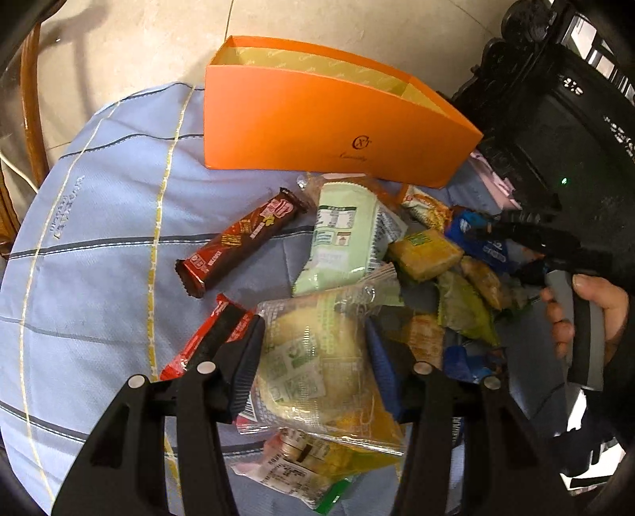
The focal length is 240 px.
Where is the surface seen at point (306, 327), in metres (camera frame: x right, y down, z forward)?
(-0.003, 0.031, 0.114)

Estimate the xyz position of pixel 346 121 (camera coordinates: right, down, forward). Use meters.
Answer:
(0.031, -0.135, 0.205)

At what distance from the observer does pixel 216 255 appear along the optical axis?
17.0cm

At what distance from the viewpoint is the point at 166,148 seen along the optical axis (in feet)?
0.74

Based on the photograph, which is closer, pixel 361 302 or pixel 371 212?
pixel 361 302

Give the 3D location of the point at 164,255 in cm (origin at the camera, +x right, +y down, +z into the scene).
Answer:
(-11.9, -0.5, 16.8)

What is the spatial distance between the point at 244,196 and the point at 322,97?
118mm

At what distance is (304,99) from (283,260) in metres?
0.14

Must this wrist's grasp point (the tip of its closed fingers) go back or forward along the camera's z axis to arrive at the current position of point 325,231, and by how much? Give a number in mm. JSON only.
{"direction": "forward", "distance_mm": 53}

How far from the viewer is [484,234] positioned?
0.21 meters

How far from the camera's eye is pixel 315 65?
302 mm

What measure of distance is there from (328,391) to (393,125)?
24.4 cm

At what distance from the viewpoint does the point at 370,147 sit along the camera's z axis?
0.24m

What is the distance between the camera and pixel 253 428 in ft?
0.39

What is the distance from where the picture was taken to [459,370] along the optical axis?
15.5 cm

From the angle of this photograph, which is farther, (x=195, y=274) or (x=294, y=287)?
(x=294, y=287)

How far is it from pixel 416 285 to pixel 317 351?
143mm

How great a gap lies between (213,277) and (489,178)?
0.55 m

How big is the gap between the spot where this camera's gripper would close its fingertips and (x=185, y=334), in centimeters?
9.1

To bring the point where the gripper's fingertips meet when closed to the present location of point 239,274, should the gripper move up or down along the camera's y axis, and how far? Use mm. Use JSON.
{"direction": "up", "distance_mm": 26}

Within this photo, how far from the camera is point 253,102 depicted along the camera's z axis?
170 millimetres

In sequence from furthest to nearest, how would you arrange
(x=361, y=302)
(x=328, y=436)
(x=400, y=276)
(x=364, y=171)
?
(x=364, y=171) > (x=400, y=276) > (x=361, y=302) > (x=328, y=436)

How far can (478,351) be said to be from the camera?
0.650 ft

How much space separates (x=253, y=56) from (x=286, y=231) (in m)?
0.30

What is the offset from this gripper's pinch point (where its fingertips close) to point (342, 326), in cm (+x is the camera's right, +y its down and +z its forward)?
(1.4, -0.5, -1.9)

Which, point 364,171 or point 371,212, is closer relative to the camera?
point 371,212

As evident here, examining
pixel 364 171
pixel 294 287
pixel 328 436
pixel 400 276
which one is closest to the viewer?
pixel 328 436
